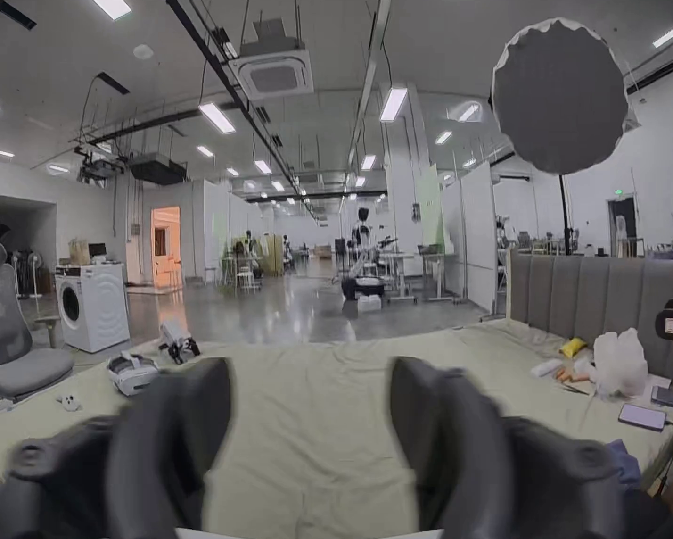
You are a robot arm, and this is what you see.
Estimate depth: the surface at (473, 82). Tell me briefly.
=> That's 538 cm.
Please tell me the depth of the surface at (365, 180) as seen from the camera. Tell me briefly.
=> Looks like 757 cm.
How far away from the viewer does the surface at (288, 315) sit? Tell me briefly.
=> The depth is 377 cm.
How much farther than the surface at (270, 419) is the surface at (139, 329) from the camera? Tell me briefly.
=> Something like 213 cm.
Of the surface at (245, 193) and the surface at (290, 334), which has the smaller depth? Tell me briefly.
=> The surface at (290, 334) is closest.
